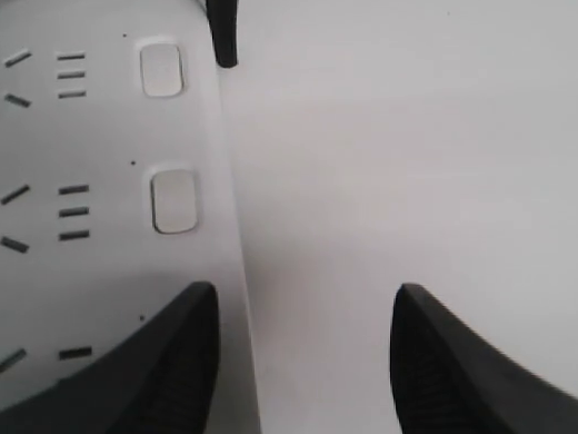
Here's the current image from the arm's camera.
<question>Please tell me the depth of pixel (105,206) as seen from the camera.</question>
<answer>That's 14.4 centimeters.</answer>
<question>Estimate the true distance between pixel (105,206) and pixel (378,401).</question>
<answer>~9.4 centimeters</answer>
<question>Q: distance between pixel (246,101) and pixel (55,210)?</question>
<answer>Approximately 7.5 centimeters.</answer>
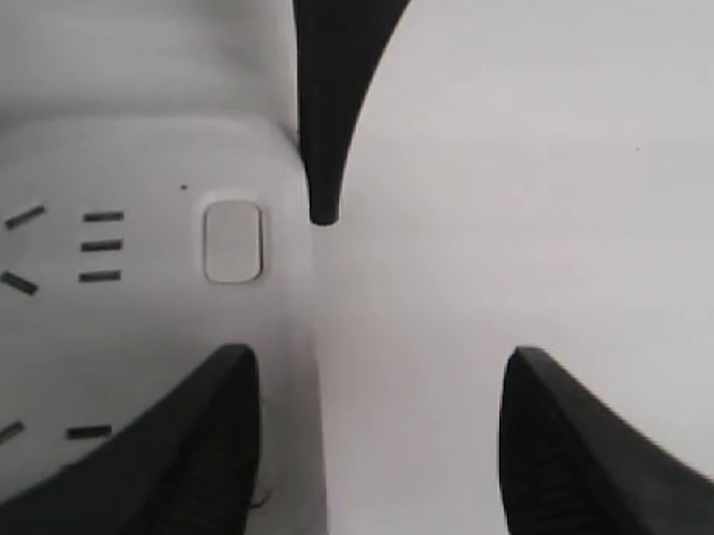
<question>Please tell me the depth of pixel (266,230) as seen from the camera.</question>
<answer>That's 15.6 centimeters.</answer>
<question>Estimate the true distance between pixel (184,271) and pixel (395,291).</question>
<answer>~5.4 centimeters</answer>
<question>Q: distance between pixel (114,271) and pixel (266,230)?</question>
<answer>Approximately 3.0 centimeters.</answer>
